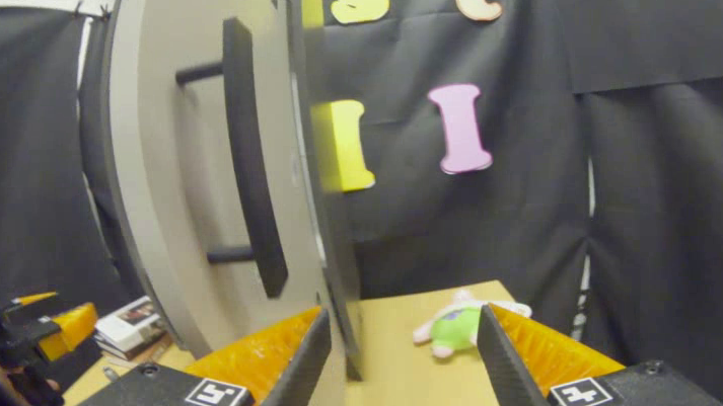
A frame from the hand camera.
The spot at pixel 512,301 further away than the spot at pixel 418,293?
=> nope
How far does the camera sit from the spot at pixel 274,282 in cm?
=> 14.2 cm
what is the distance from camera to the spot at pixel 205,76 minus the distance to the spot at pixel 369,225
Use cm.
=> -64.3 cm
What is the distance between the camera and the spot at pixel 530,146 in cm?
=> 73.7 cm
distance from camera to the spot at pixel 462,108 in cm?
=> 72.2 cm
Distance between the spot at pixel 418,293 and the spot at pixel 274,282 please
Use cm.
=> 71.7 cm
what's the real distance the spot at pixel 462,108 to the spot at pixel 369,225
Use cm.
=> 38.9 cm
